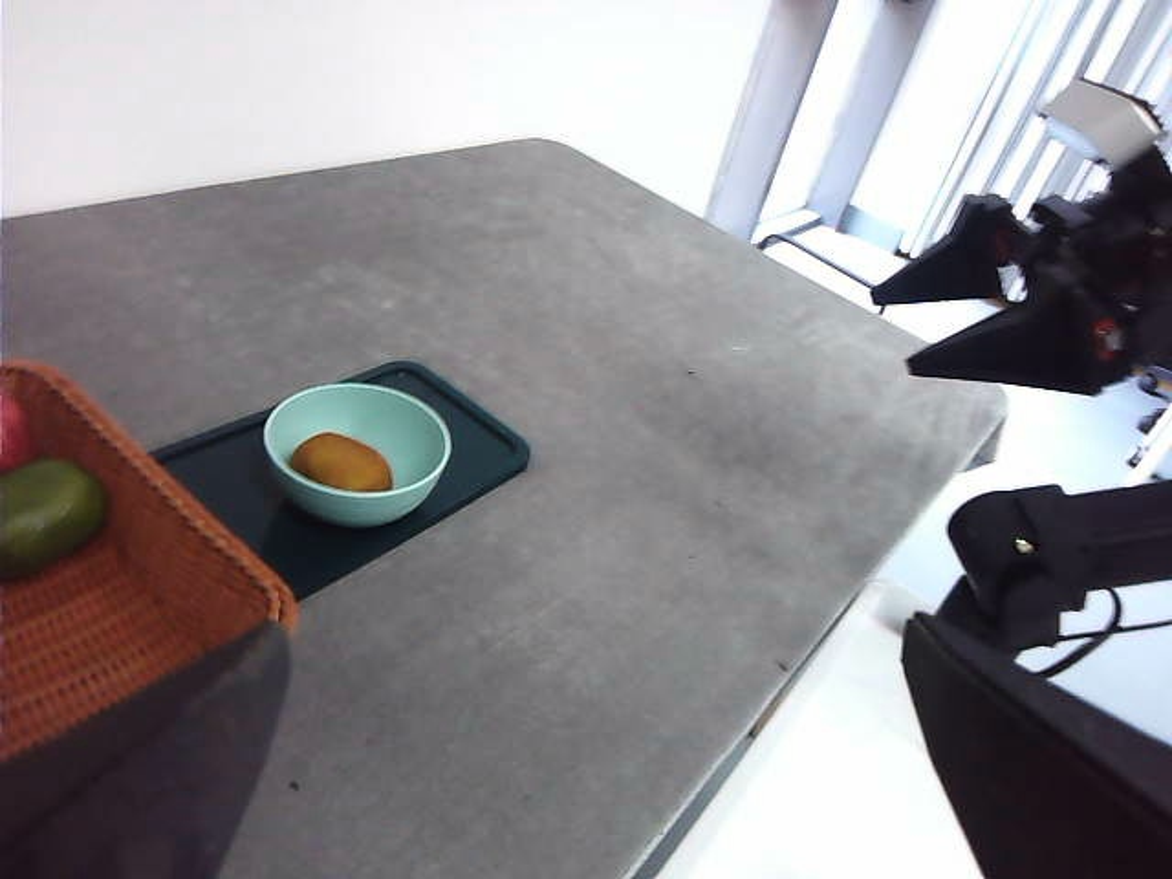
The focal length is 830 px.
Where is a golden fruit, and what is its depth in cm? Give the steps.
Pixel: (343, 464)
Edge pixels: (294, 450), (390, 474)
Size in pixels = √((390 - 294)² + (474 - 450)²) = 99 px
Real size ≈ 6.5 cm
Depth = focal length · real size / size in pixels = 830 · 6.5 / 99 = 54.5 cm
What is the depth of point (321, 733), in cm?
45.6
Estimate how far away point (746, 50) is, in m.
1.656
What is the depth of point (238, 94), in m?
0.870
